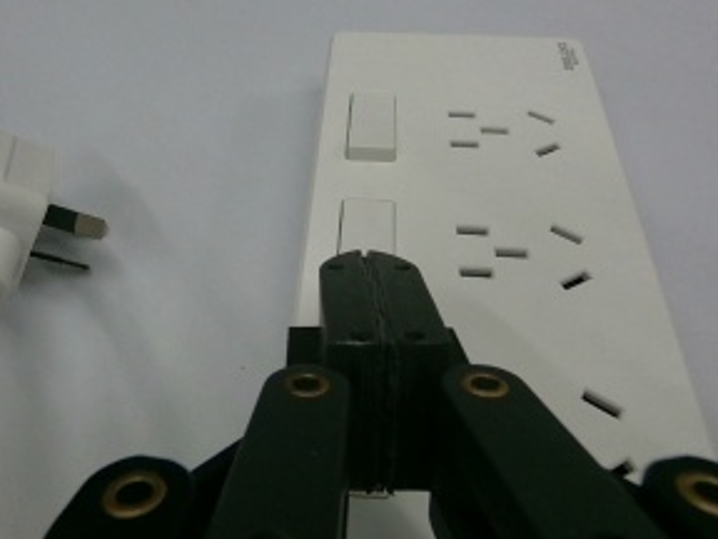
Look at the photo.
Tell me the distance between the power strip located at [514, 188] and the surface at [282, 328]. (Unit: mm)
72 millimeters.
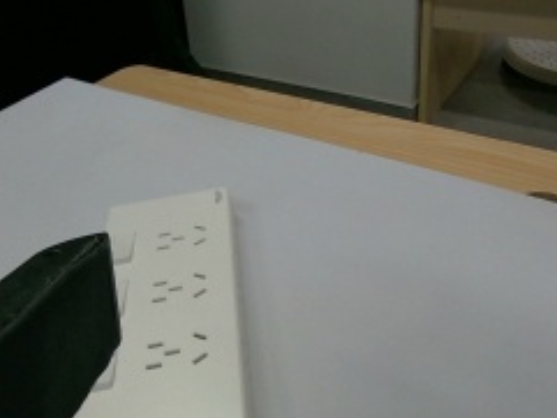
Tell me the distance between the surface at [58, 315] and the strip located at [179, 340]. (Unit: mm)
192 millimeters.
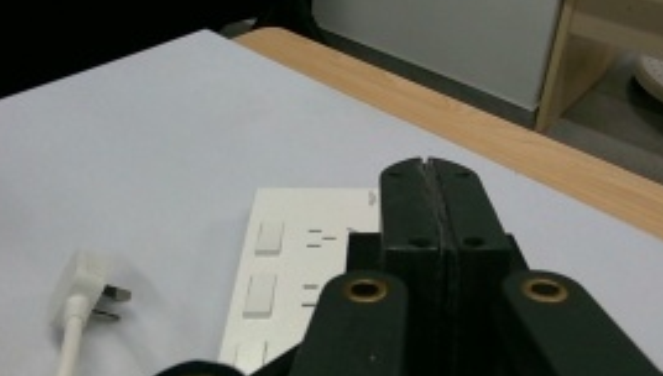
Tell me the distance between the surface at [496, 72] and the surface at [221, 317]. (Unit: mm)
1359 millimeters.
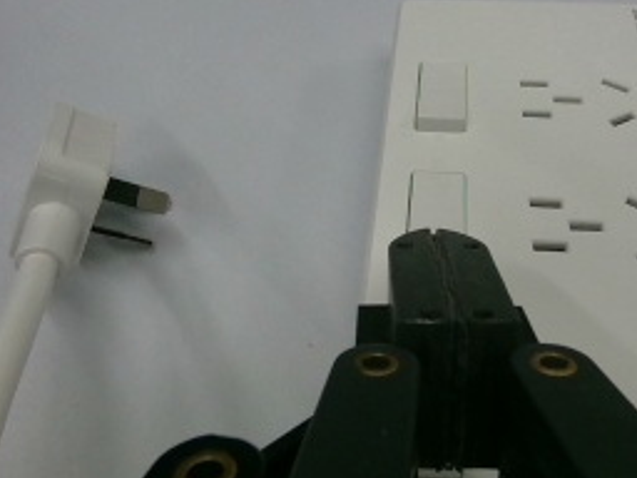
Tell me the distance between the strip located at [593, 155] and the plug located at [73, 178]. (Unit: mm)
129 millimeters.
